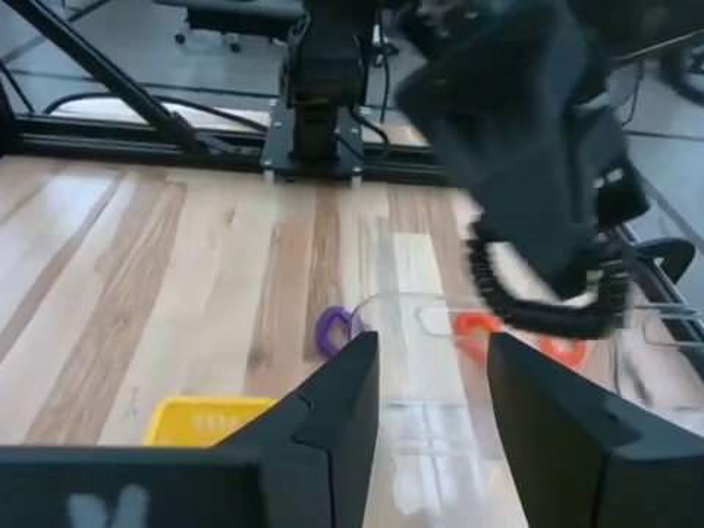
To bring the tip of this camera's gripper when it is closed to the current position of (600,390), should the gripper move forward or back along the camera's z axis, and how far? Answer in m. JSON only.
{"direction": "back", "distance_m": 0.035}

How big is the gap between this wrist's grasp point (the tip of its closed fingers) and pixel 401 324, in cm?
32.3

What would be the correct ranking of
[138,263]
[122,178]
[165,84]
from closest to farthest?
[138,263] → [122,178] → [165,84]

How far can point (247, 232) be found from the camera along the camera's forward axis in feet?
1.684

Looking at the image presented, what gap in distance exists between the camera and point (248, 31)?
0.997 m

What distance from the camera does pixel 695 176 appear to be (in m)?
2.797

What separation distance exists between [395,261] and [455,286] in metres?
0.067

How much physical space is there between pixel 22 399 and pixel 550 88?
38.6 centimetres

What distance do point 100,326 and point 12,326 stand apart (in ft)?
0.212

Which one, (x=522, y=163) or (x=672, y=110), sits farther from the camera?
(x=672, y=110)

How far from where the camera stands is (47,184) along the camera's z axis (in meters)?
0.551

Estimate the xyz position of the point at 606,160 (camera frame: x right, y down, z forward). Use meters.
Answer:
(0.102, -0.041, 0.182)

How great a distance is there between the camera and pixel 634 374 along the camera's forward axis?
400mm

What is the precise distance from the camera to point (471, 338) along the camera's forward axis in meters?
0.420

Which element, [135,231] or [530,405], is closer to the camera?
[530,405]

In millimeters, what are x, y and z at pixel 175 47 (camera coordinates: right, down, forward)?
(-1223, -1508, 3420)

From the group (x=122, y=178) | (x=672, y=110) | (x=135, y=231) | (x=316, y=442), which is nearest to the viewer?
(x=316, y=442)

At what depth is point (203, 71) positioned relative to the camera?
3122 millimetres

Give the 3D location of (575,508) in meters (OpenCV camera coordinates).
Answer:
(0.032, 0.034, 0.064)

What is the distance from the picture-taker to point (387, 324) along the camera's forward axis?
1.400 feet

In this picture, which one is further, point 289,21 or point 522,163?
point 289,21

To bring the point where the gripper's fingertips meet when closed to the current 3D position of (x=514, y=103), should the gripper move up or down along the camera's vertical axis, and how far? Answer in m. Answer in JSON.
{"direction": "up", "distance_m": 0.067}

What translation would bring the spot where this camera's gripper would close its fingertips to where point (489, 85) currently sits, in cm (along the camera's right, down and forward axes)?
(2.1, -7.2, 3.0)

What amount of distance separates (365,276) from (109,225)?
267mm

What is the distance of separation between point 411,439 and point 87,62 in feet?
1.623

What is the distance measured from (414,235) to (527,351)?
1.466ft

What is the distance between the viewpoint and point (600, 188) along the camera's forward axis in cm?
19.0
